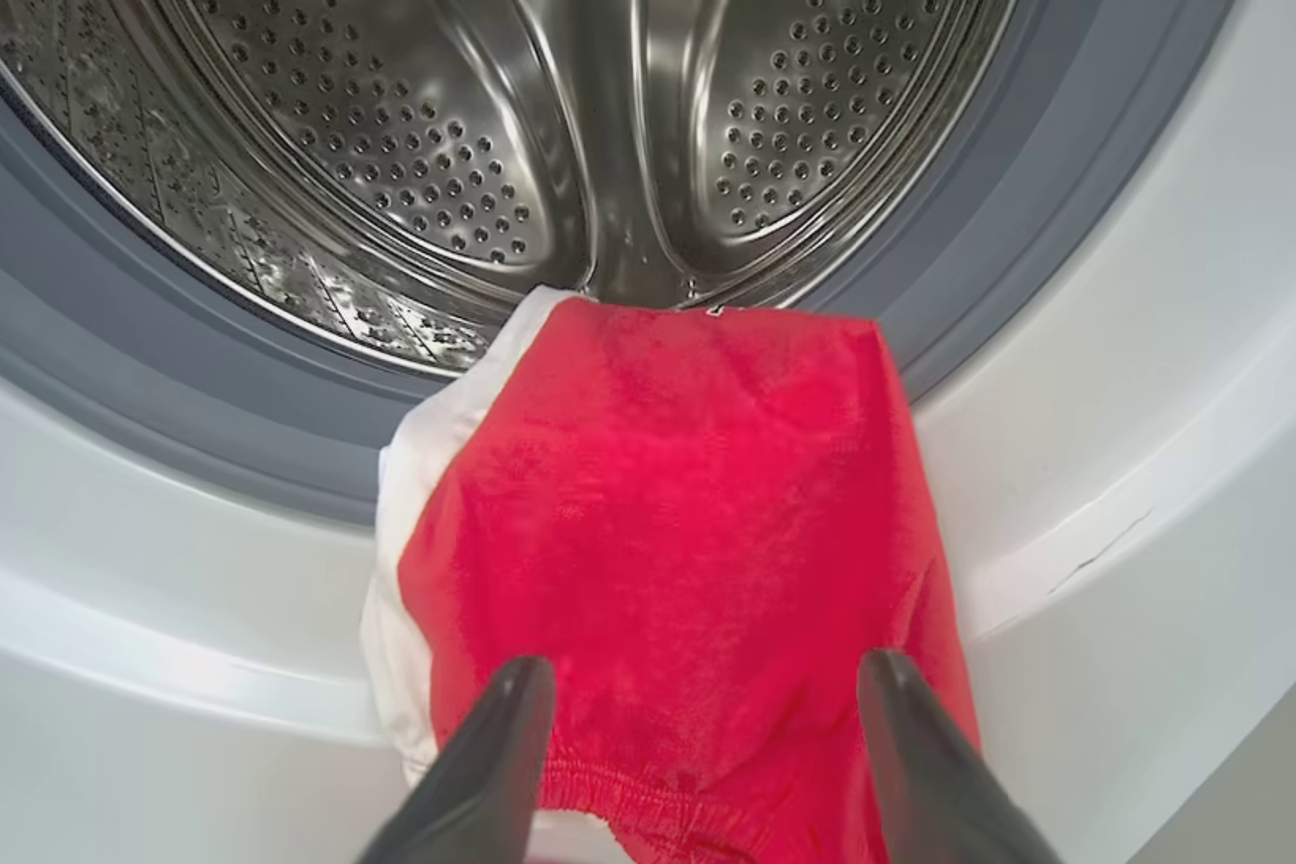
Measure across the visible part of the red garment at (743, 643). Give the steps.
Physical size ≈ 13.3 cm
Edge pixels: (430, 713), (949, 598)
Size in the image = √((949 − 430)² + (713 − 598)²) = 532 px
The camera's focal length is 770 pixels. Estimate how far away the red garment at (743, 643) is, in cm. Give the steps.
Depth = focal length × physical size ÷ size in the image = 770 × 13.3 ÷ 532 = 19.2 cm
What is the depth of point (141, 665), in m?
0.241
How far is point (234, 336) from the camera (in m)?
0.232
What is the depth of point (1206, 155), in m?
0.168
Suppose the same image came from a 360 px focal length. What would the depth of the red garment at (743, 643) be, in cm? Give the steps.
Depth = focal length × physical size ÷ size in the image = 360 × 13.3 ÷ 532 = 9.0 cm
